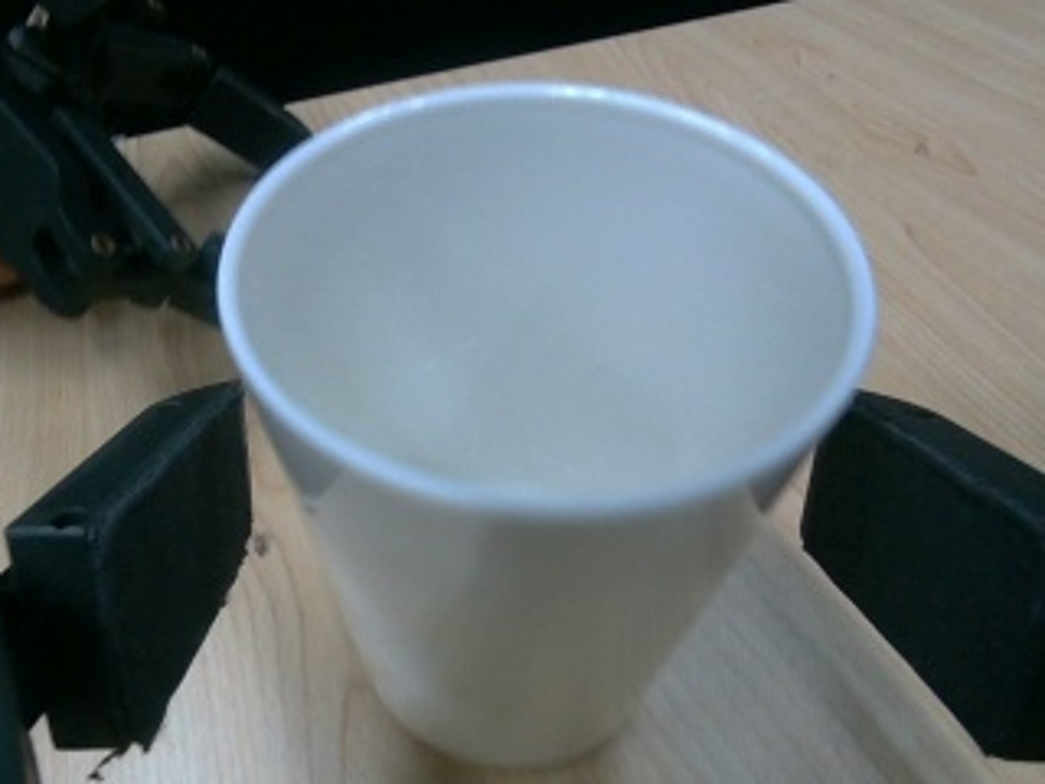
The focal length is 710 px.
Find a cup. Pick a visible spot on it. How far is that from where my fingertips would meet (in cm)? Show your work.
Where the fingertips would meet: pixel (512, 432), depth ≈ 11.2 cm
Cup: pixel (546, 298), depth ≈ 12.4 cm
Ahead = object depth − fingertip depth = 12.4 − 11.2 = 1.2 cm
Right of the fingertips ≈ 0.7 cm
Down from the fingertips ≈ -2.3 cm
Straight-line distance = √(ahead² + right² + down²) = √(1.2² + 0.7² + (-2.3)²) = 2.7 cm
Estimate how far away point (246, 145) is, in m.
0.264
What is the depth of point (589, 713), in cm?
11.6
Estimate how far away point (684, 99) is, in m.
0.312
